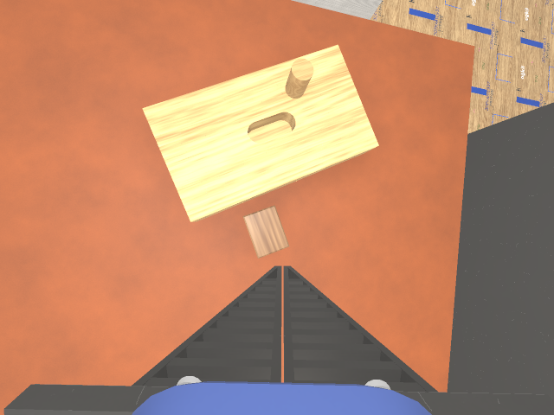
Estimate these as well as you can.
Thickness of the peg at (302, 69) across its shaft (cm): 2
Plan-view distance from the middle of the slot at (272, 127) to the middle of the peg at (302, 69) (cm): 5
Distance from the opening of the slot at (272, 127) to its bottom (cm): 2
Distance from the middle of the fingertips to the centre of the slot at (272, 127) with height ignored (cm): 12
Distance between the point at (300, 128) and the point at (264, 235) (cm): 12
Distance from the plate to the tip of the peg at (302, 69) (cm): 3
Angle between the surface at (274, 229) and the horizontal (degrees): 0
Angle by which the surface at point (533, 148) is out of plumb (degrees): 0
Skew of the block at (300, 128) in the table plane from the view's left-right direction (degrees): 23
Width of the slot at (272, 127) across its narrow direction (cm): 2
